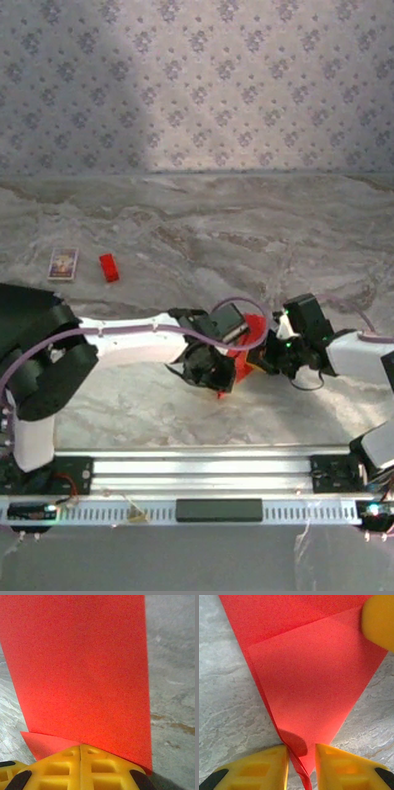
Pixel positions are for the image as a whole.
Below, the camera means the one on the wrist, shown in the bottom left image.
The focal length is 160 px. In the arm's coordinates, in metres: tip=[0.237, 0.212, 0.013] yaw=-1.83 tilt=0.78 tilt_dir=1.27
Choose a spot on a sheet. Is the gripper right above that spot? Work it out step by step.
Sheet: pixel (70, 664)
Spot straight below the gripper: (82, 751)
Error right in the image ≈ -0.006 m
Error up in the image ≈ 0.052 m
Image right, in the arm's axes = (cos(yaw), sin(yaw)) = (cos(-1.83), sin(-1.83)) = (-0.256, -0.967)
Image up, in the arm's axes = (-sin(yaw), cos(yaw)) = (0.967, -0.256)
Move = error right × image right + error up × image up = -0.006 × (-0.256, -0.967) + 0.052 × (0.967, -0.256) = (0.052, -0.008) m
New position = tip + move = (0.237, 0.212) + (0.052, -0.008) = (0.289, 0.204) m
Distance to move = √(0.052² + (-0.008)²) = 0.053 m
Lined up (within 0.02 m)? 0.053 ≥ 0.02, so no
